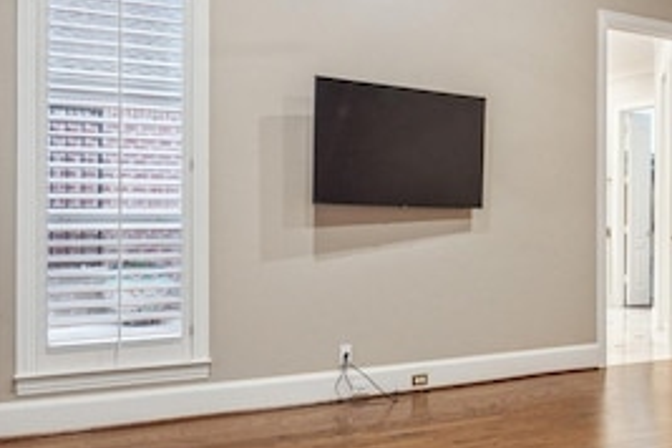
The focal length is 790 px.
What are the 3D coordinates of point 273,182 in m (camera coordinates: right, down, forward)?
(-0.34, -0.23, 4.32)

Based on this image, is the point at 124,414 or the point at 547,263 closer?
the point at 124,414

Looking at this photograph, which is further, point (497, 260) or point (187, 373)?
point (497, 260)

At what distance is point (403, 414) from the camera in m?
4.29

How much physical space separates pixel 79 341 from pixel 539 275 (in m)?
2.98

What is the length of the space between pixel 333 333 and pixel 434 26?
1.97 meters

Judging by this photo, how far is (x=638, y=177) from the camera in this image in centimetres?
994

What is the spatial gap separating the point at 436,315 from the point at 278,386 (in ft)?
3.69

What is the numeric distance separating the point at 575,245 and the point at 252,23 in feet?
8.81

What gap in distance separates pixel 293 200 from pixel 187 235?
636 mm

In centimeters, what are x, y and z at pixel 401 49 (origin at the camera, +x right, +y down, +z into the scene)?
(40, -105, 475)

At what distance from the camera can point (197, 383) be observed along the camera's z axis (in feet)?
13.6

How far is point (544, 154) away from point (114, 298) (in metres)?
2.99

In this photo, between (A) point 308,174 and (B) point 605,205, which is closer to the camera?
(A) point 308,174

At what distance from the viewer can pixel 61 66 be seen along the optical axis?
379 cm

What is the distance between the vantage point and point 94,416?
12.8 ft

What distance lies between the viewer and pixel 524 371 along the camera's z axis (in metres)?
5.19

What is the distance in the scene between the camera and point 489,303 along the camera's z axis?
5.08m

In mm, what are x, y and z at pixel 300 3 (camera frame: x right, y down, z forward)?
(-192, -1223, 4415)

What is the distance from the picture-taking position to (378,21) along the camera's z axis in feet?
15.3

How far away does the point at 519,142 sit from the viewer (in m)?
5.22
